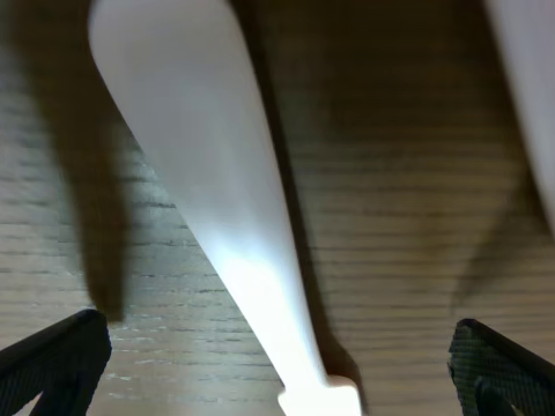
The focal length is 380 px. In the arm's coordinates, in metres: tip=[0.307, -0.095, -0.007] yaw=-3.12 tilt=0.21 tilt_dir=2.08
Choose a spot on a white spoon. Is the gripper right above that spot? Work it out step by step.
White spoon: pixel (170, 53)
Going straight down, the gripper lands at: (275, 341)
Offset right in the image ≈ -0.016 m
Offset up in the image ≈ 0.069 m
Image right, in the arm's axes = (cos(yaw), sin(yaw)) = (cos(-3.12), sin(-3.12)) = (-1.000, -0.022)
Image up, in the arm's axes = (-sin(yaw), cos(yaw)) = (0.022, -1.000)
Move = offset right · image right + offset up · image up = -0.016 · (-1.000, -0.022) + 0.069 · (0.022, -1.000) = (0.018, -0.069) m
New position = tip + move = (0.307, -0.095) + (0.018, -0.069) = (0.325, -0.164) m
Length of the move = √(0.018² + (-0.069)²) = 0.071 m
Lined up (within 0.02 m)? 0.071 ≥ 0.02, so no
